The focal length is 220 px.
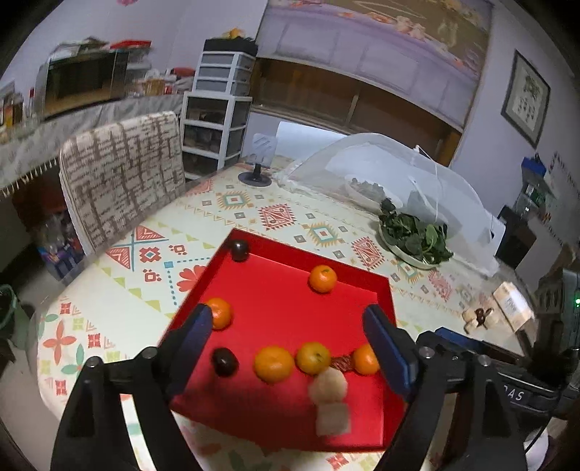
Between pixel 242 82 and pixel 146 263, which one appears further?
pixel 242 82

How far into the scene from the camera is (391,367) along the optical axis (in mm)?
74

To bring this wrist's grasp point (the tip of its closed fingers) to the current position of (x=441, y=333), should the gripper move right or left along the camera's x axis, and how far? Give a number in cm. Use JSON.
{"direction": "right", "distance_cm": 15.2}

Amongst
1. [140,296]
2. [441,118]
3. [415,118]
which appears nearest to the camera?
[140,296]

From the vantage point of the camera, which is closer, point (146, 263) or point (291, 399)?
point (291, 399)

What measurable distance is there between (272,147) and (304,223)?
19.8 centimetres

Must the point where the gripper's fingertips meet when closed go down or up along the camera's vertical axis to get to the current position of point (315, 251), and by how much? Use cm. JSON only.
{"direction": "up", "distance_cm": 2.6}

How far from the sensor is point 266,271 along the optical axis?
29.3 cm

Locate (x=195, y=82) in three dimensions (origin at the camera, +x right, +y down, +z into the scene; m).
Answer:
(-0.612, -1.069, 1.079)

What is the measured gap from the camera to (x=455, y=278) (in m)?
0.422

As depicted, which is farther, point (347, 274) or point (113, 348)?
point (347, 274)

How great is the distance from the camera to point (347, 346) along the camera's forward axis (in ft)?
0.766

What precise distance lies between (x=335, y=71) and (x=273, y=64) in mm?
509

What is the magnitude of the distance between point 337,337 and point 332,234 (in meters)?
0.215

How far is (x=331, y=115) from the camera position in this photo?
1.361 meters

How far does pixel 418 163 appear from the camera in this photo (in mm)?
520

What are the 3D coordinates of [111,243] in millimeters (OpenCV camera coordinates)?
(-259, -3, 251)

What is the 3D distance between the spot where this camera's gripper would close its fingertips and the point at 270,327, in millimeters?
116

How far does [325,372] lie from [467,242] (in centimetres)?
57.7

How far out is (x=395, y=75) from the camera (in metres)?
0.964

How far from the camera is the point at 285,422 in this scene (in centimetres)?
15.2

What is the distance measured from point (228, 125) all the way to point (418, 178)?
1.119 metres

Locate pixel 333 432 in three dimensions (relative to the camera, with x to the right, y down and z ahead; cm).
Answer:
(3.7, 15.3, 13.1)

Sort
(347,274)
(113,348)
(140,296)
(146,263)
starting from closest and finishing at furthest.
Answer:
1. (113,348)
2. (140,296)
3. (146,263)
4. (347,274)

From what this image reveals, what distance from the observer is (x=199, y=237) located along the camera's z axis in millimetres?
315

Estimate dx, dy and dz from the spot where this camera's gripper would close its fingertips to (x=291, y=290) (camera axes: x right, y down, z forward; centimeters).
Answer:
(0.5, 2.2, 15.0)

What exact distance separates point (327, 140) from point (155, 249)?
0.850 meters
